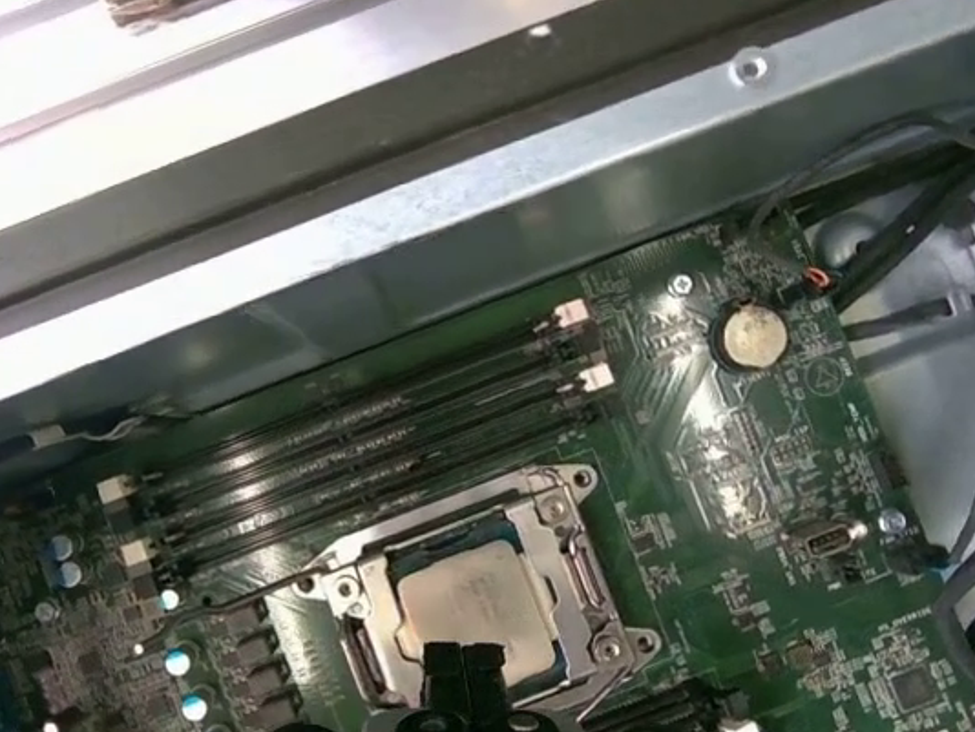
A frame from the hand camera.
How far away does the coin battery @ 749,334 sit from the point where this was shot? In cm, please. Approx. 22.6cm
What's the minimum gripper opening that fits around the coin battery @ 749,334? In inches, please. Approx. 0.9in
